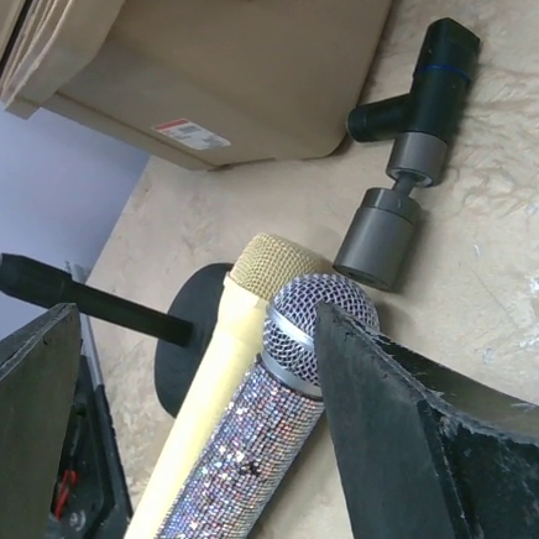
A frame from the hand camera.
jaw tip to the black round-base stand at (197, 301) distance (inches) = 8.8
